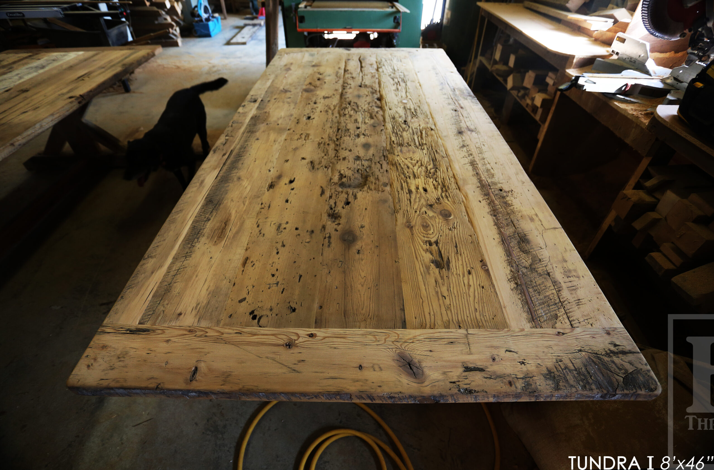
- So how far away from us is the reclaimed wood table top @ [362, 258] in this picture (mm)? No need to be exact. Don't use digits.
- nine hundred eighty-nine millimetres
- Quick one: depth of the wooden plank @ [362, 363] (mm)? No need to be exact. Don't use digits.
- eight hundred twenty-four millimetres
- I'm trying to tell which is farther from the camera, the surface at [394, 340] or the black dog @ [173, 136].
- the black dog @ [173, 136]
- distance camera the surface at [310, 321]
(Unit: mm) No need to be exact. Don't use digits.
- eight hundred eighty-two millimetres
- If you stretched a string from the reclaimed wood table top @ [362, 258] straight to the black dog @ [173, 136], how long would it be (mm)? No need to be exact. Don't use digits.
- one thousand six hundred fifty-three millimetres
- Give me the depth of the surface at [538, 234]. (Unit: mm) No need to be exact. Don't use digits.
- one thousand thirty-five millimetres
